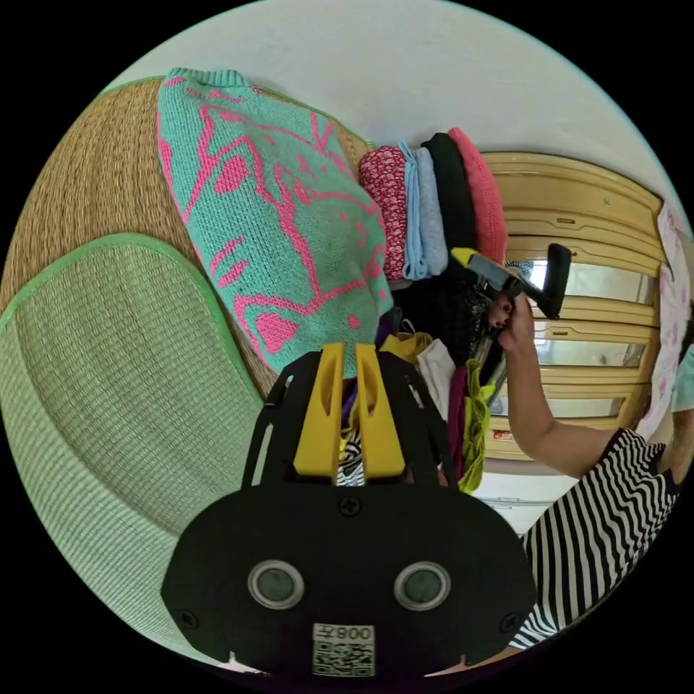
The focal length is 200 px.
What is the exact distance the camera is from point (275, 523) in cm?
4.2

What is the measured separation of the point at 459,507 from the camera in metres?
0.044

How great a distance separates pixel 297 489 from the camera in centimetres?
5.1

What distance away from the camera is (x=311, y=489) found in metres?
0.051

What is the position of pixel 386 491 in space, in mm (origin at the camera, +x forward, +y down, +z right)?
(51, 40, 10)

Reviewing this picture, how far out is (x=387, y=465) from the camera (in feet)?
0.209

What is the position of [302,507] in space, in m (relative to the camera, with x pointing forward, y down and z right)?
(0.047, 0.043, -0.013)

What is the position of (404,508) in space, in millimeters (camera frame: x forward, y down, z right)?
(46, 43, 15)

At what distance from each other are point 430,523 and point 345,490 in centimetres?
2.6

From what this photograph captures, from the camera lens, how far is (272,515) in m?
0.044

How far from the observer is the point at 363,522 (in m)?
0.043

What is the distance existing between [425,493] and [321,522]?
3.1 cm

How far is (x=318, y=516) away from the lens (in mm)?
45

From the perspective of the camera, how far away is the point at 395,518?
0.144 ft
